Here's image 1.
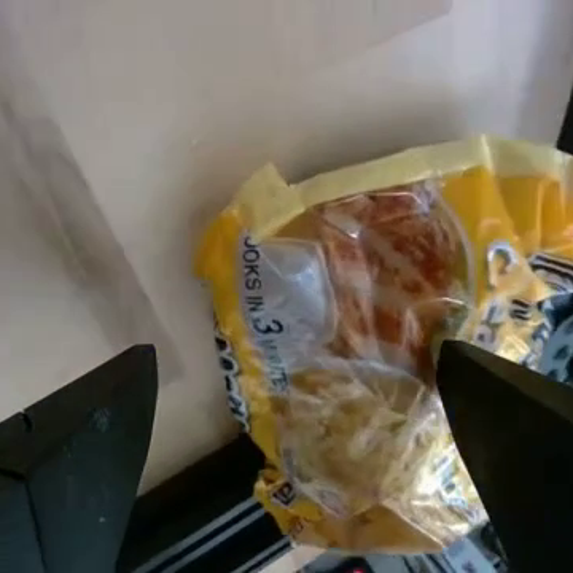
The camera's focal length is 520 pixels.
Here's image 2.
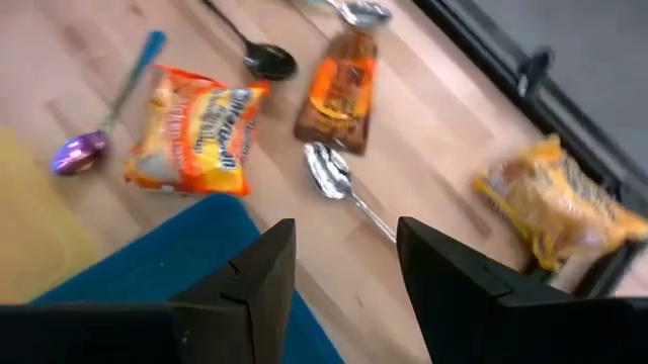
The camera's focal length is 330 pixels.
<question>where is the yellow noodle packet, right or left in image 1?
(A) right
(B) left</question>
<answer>(A) right</answer>
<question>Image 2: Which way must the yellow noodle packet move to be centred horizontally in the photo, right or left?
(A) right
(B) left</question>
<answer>(B) left</answer>
